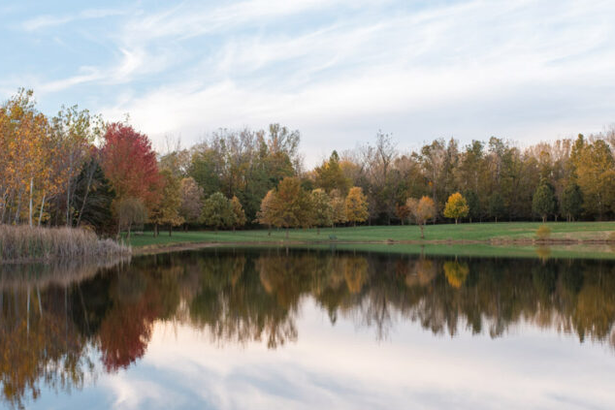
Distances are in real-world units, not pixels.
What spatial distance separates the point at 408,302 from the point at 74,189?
29.9m

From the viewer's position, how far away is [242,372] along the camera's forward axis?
38.0 feet

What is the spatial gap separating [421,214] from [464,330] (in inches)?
1914

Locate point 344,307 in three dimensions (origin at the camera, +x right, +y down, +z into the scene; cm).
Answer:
(109, 296, 1954)

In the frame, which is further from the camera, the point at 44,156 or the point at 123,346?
the point at 44,156

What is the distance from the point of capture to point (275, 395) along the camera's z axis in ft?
33.1

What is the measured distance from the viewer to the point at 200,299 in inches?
838

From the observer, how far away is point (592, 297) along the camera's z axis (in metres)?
20.8

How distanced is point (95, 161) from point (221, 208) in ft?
79.1

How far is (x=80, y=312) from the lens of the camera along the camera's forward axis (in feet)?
58.2

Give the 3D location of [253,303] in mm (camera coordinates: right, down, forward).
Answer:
(-1565, 2915, 20271)

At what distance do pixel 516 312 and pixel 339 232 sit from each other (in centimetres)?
5453

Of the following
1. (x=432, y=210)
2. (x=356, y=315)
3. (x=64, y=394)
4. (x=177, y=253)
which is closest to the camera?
(x=64, y=394)

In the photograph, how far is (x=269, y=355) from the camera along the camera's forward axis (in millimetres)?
13038

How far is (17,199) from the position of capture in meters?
37.1

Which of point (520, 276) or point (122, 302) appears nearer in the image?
point (122, 302)

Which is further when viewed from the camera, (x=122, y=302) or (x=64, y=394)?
(x=122, y=302)

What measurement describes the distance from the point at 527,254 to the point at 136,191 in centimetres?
2733

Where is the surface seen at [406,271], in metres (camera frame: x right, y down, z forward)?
(4.63, 3.11, 31.21)

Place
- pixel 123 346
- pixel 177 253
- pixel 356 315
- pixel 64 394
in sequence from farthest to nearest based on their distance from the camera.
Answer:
pixel 177 253
pixel 356 315
pixel 123 346
pixel 64 394

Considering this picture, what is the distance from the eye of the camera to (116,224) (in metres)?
48.1

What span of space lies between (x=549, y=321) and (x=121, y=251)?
29879 millimetres

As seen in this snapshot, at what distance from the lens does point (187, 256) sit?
42.5m
